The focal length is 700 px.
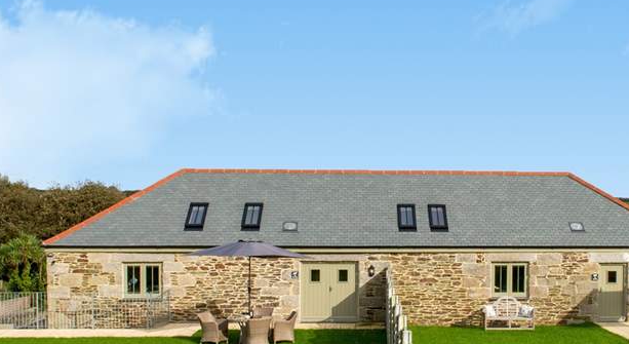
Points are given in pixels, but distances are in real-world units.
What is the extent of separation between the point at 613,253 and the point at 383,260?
7.52 m

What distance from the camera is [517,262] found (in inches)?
857

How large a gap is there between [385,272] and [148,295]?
7.51m

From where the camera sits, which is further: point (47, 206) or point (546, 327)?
point (47, 206)

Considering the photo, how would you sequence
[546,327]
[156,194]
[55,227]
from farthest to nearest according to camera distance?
[55,227]
[156,194]
[546,327]

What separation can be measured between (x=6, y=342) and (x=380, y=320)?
1063 cm

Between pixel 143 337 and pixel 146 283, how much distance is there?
279 centimetres

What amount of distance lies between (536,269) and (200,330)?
418 inches

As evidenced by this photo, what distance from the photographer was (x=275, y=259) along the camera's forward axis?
22823 mm

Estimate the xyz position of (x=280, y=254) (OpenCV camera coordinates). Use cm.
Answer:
(-92, 237, 2024)

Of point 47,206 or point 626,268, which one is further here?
point 47,206

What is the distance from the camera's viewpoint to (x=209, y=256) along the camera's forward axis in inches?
847

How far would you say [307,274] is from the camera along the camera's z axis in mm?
22665

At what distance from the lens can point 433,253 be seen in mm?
21997

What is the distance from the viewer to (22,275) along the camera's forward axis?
3575cm

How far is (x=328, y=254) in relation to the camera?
22.5 meters

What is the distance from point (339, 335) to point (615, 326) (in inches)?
340

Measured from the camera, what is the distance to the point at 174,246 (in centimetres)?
2281

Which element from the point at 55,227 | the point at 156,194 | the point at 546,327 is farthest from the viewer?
the point at 55,227

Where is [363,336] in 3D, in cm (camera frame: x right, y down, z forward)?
(143, 470, 1973)

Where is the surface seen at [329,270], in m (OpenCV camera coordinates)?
(0.54, 3.20, 22.56)

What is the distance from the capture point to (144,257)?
75.2 ft

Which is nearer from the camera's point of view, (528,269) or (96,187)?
(528,269)
